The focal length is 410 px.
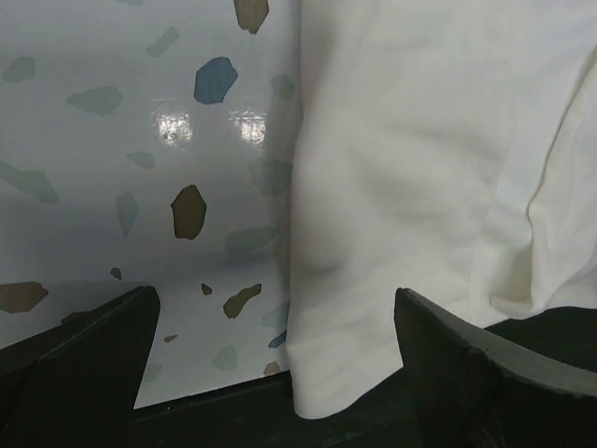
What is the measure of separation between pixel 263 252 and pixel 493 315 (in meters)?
0.18

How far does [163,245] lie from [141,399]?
73 millimetres

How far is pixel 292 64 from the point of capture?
0.14 m

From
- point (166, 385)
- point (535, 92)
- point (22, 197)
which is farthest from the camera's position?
point (535, 92)

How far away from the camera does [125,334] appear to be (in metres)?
0.12

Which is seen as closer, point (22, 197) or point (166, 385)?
point (22, 197)

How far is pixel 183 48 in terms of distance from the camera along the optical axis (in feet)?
0.39

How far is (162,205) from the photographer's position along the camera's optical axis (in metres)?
0.14

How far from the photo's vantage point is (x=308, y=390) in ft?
0.64

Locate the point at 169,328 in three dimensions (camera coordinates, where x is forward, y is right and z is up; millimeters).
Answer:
(159, -51, -41)

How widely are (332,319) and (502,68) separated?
13.7 cm

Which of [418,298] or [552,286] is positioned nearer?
[418,298]

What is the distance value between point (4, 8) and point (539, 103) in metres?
0.21

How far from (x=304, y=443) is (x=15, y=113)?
8.19 inches

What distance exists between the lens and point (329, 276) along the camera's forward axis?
7.29 inches

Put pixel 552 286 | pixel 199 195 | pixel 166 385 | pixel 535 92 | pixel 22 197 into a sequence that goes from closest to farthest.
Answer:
1. pixel 22 197
2. pixel 199 195
3. pixel 166 385
4. pixel 535 92
5. pixel 552 286

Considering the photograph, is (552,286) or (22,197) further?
(552,286)

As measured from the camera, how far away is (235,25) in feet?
0.40

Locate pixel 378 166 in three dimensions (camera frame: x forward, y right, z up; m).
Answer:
(0.170, 0.033, 0.024)

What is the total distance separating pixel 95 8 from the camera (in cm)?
10.5

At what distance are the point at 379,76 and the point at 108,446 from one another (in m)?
0.15

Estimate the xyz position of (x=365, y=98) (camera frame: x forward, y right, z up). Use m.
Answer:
(0.153, 0.025, 0.047)

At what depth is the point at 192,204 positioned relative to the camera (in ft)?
0.46
